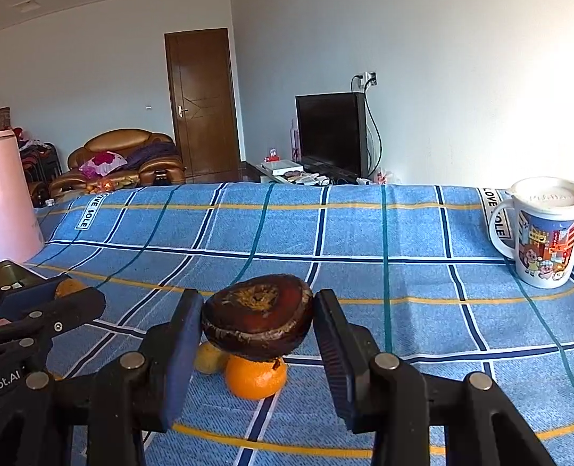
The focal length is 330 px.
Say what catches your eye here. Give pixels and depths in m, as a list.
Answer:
- dark flattened fruit [256, 323]: 0.108 m

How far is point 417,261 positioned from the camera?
1.139ft

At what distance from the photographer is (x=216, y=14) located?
3687 millimetres

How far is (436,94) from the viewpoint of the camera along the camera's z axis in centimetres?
119.5

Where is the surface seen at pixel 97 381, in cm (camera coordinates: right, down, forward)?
(-4.5, 3.7, 6.4)

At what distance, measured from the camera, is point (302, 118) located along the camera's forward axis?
2.101m

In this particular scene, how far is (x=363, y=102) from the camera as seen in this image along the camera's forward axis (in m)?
1.486

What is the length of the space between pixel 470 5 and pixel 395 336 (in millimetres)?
1253

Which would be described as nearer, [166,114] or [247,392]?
[247,392]

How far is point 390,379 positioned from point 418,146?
151.2cm

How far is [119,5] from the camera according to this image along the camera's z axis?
3.121 metres

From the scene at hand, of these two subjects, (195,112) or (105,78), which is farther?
(195,112)

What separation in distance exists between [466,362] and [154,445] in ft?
0.715

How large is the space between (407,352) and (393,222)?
196 mm

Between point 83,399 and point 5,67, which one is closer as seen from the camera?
point 83,399

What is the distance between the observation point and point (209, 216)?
0.438 meters

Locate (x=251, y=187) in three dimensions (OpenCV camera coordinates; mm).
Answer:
(-49, -65, 459)

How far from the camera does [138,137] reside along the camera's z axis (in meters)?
3.495
